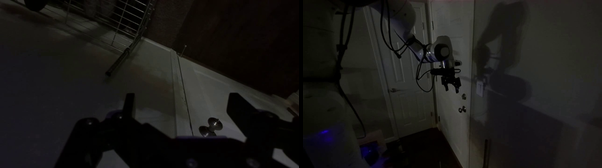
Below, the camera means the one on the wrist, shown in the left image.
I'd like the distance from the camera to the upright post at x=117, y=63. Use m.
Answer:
0.716 m
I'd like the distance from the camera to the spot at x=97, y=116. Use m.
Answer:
0.478 m
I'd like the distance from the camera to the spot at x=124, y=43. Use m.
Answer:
1.120 m
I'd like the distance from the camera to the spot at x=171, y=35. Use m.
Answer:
1.466 m
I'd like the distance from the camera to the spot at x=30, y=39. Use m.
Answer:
0.678 m
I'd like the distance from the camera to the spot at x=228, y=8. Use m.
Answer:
1.331 m
